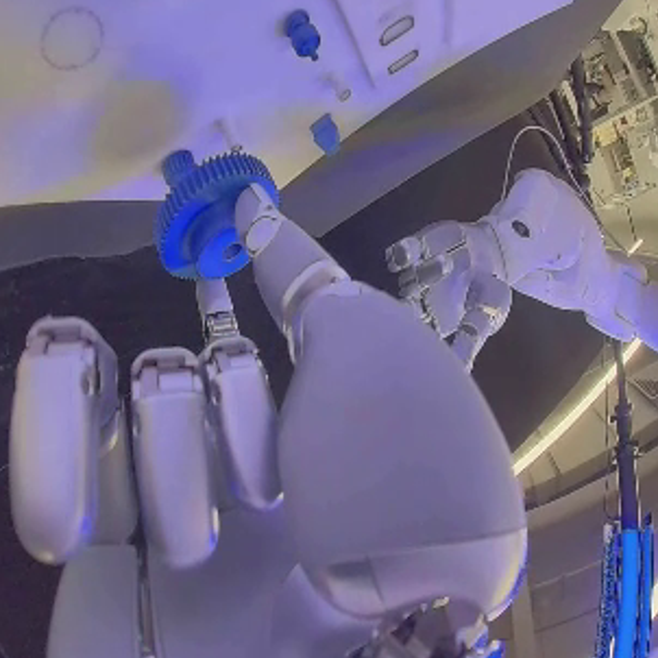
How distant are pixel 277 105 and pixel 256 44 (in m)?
0.06

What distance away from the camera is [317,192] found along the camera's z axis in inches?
16.02

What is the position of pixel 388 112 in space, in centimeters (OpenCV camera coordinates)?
(6.4, -17.6, 26.6)

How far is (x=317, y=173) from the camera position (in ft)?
1.10

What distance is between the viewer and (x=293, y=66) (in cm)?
14.5

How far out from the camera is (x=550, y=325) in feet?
3.49

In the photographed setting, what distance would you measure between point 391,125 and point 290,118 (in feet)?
0.52

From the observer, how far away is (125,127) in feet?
0.36

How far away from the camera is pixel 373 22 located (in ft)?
0.42

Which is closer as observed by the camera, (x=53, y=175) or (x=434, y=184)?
(x=53, y=175)

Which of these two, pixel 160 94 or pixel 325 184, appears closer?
pixel 160 94

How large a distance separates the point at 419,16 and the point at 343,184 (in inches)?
11.82

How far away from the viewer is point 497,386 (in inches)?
43.84

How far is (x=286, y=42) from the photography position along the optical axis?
0.12 meters

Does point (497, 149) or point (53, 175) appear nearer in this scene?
point (53, 175)

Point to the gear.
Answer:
(210, 218)

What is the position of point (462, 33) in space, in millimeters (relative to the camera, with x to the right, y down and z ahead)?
(109, -181, 172)

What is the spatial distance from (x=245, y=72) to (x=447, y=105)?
0.30 meters
